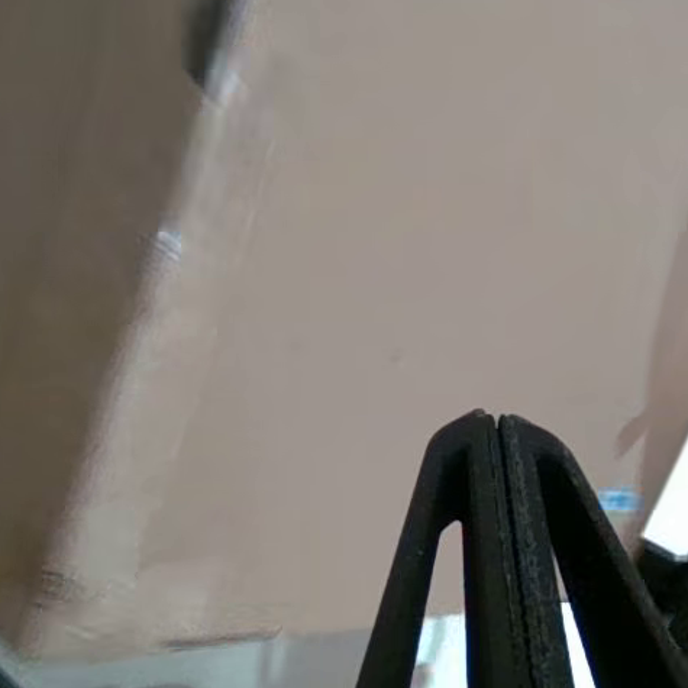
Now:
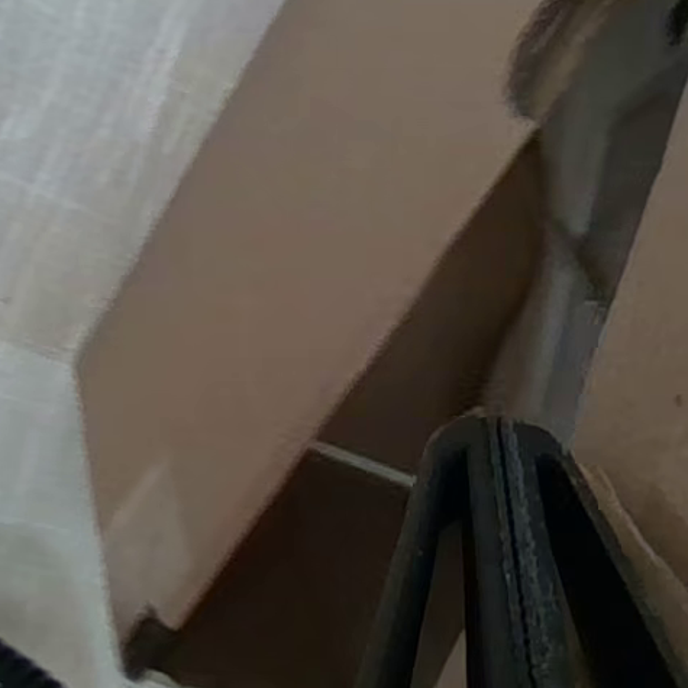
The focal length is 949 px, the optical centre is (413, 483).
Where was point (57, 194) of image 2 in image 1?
out of view
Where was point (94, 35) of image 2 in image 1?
out of view
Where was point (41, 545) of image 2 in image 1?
out of view
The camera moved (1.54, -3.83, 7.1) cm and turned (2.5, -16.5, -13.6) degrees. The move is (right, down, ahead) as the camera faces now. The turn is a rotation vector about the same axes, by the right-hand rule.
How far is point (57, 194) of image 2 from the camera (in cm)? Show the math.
Same point in image 1: out of view, so can't triangulate
Depth by eye ≈ 26.6 cm
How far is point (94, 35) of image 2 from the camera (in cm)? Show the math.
Same point in image 1: out of view, so can't triangulate
Depth by eye ≈ 24.5 cm
